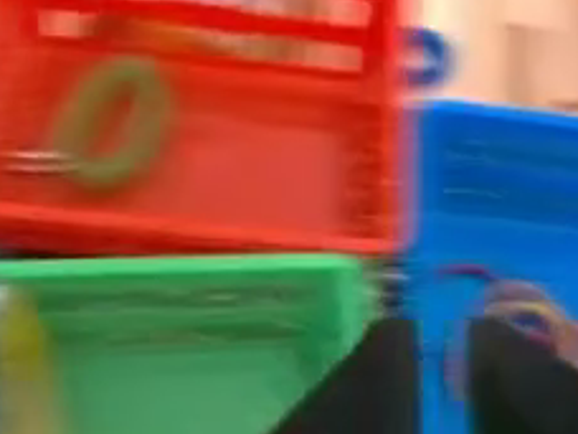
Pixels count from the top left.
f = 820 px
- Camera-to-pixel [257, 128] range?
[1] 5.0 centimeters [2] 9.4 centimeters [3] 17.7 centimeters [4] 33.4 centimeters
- 4
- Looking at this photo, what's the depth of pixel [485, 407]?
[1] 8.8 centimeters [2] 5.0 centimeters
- 1
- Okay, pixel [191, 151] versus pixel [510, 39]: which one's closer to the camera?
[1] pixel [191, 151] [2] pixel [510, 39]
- 1
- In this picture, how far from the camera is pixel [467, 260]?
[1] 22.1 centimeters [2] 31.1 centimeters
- 2
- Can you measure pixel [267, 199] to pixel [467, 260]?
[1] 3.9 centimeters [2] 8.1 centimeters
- 2
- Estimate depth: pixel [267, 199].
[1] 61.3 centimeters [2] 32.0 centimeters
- 2
